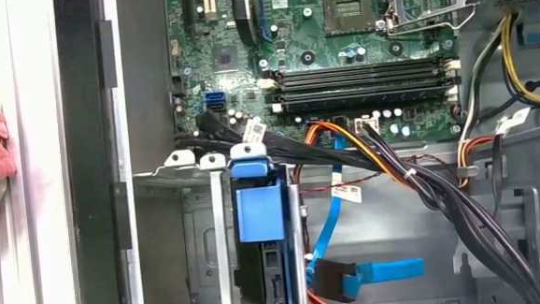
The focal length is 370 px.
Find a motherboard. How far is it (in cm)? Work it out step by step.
Position in the image: (291, 50)
Edge pixels: (171, 58), (457, 58)
Size in pixels = 457 - 171 = 286 px
Actual size: about 24.1 cm
Distance from the camera = focal length * actual size / size in pixels = 370 * 24.1 / 286 = 31.2 cm
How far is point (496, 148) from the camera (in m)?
0.249
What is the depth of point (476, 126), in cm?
31.7
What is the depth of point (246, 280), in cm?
18.7
